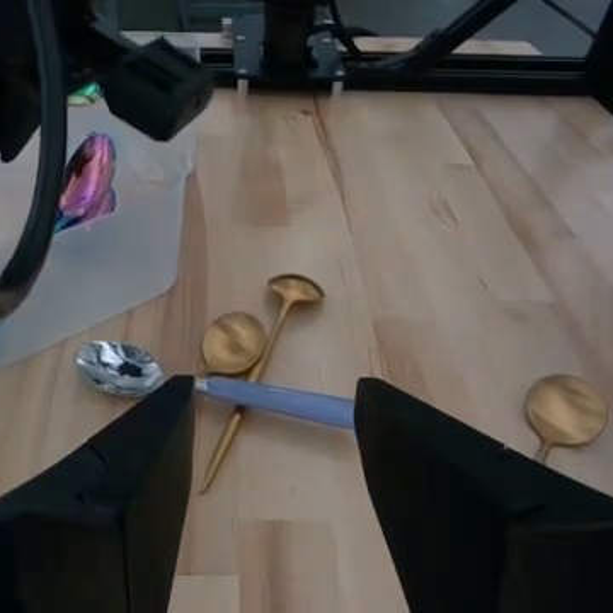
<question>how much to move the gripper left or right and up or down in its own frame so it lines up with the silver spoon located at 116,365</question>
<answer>Aligning the claw with the silver spoon located at 116,365 in the gripper frame takes 0.078 meters left and 0.081 meters down.</answer>
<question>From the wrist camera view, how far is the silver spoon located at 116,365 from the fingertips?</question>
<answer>About 0.220 meters from the silver spoon located at 116,365.</answer>
